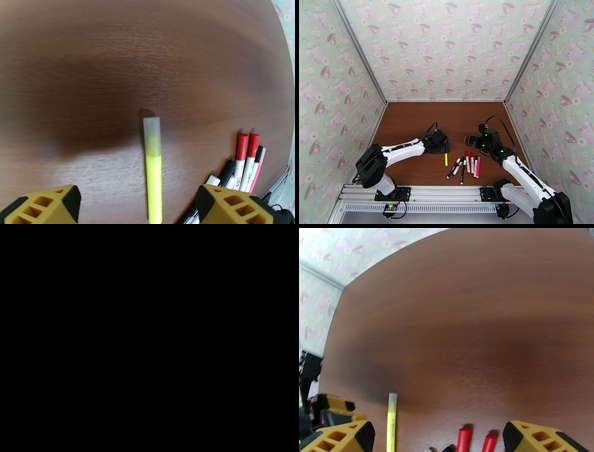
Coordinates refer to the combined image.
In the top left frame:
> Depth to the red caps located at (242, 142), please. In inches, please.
Close to 7.1 inches.
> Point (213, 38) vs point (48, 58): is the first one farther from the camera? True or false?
True.
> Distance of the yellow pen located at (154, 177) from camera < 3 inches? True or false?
False.
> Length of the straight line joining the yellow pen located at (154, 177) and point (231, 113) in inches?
Close to 5.2 inches.
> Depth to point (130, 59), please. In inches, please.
Its depth is about 5.4 inches.
